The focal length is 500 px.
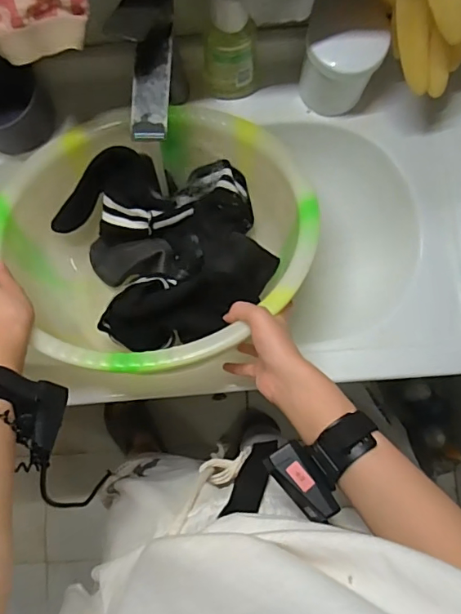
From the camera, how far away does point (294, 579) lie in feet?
1.010

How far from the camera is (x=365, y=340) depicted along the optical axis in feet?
2.144

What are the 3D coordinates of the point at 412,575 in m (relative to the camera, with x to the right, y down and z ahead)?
(0.109, 0.161, 0.290)

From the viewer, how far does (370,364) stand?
2.134 ft

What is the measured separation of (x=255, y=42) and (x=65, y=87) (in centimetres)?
25.4

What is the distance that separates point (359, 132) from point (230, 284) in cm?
29.9

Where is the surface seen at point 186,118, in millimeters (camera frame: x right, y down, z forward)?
(-59, -247, 679)

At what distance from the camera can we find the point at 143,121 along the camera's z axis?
0.551 meters

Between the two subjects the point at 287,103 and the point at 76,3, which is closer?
the point at 76,3

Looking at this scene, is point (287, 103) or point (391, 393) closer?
point (287, 103)

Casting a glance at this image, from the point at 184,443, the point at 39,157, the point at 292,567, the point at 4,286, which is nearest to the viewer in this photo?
the point at 292,567

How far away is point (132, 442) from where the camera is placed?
4.557 ft

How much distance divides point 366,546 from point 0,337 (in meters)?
0.354

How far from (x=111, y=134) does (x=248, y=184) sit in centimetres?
19.5

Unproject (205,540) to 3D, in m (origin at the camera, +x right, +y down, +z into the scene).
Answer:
(-0.020, 0.185, 0.379)

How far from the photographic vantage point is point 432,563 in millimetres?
286

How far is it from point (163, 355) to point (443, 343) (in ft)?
1.217

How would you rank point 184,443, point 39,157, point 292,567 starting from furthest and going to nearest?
point 184,443 > point 39,157 > point 292,567

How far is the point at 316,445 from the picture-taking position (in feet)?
1.411

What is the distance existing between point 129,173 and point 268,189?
179 millimetres

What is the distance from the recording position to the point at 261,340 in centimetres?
47.4

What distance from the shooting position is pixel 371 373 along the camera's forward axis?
64.9 cm

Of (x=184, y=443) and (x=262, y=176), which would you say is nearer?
(x=262, y=176)
